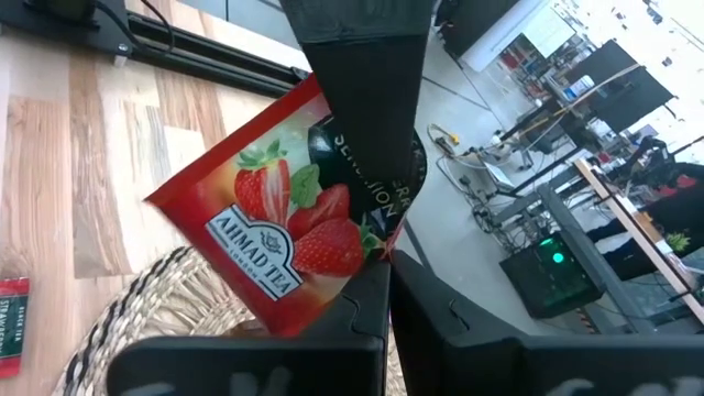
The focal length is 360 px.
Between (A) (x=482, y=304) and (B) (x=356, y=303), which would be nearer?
(B) (x=356, y=303)

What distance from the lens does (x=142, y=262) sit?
31.5 cm

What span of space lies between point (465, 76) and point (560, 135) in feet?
5.780

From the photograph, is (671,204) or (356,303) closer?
(356,303)

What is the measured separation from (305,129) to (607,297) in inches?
112.10

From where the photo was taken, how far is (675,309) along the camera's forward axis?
219.3cm

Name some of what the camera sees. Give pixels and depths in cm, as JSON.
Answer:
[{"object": "red strawberry tea sachet", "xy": [275, 248], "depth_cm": 10.1}]

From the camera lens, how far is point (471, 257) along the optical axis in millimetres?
2408

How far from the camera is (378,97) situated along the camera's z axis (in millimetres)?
86

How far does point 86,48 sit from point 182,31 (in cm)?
13.3

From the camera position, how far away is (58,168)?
0.316 m

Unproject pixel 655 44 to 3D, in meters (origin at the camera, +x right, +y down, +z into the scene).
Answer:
(2.755, -1.420, 3.233)

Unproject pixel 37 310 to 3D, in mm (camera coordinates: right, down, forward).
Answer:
(-225, 79, 252)

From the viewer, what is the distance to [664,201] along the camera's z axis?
232.6cm

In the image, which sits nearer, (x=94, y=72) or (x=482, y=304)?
(x=94, y=72)

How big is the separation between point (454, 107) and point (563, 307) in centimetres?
218.3

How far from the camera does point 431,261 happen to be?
2103 millimetres

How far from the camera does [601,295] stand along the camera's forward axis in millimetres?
2205
